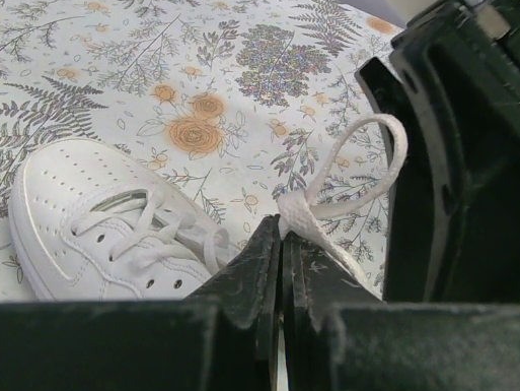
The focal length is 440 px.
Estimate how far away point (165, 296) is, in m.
0.184
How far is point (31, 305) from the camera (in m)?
0.033
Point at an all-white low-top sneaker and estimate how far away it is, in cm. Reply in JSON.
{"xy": [117, 239], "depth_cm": 19.9}
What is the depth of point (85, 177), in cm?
22.6
